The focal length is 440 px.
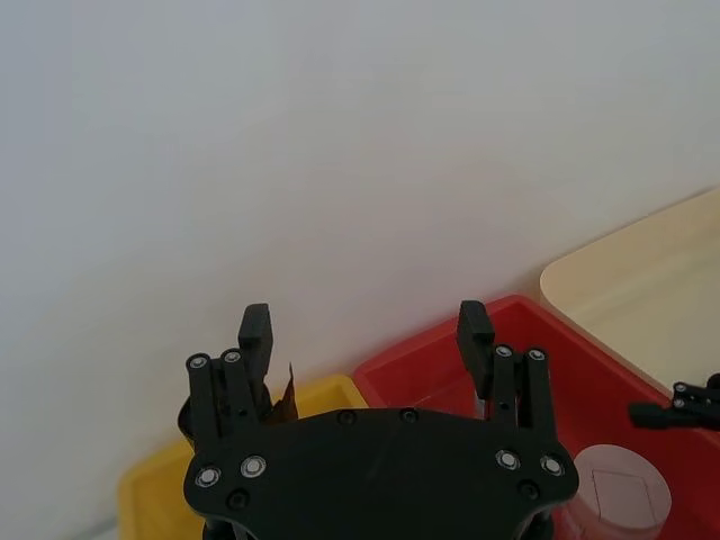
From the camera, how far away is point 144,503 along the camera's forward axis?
0.309 metres

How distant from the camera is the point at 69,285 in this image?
0.250 m

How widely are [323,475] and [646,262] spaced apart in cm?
55.0

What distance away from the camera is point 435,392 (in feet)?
1.407

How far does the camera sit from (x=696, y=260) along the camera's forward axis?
54.7 centimetres

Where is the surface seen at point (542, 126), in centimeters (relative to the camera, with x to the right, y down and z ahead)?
(16.0, -12.6, 38.2)

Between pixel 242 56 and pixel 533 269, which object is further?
pixel 533 269

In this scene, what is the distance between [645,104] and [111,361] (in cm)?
51.2

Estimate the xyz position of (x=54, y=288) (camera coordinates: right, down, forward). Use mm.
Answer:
(-171, 9, 246)

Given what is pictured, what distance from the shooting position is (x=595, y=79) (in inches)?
15.12

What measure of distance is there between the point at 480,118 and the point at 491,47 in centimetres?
5.1

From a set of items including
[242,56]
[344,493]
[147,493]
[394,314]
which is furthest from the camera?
[394,314]

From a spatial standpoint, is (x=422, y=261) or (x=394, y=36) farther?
(x=422, y=261)

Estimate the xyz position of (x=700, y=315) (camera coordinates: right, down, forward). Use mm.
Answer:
(381, 49, 489)

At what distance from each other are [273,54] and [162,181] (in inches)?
3.84

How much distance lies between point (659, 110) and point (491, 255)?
0.229 m

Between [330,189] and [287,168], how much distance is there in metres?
0.036

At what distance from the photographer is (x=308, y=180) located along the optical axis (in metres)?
0.298

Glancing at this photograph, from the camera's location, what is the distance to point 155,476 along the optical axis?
32.1 cm

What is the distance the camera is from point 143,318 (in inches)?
11.06

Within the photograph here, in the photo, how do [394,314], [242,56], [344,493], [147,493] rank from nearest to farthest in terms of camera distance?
1. [344,493]
2. [242,56]
3. [147,493]
4. [394,314]

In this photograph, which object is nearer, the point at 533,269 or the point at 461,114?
the point at 461,114

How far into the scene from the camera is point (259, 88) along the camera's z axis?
0.850 feet
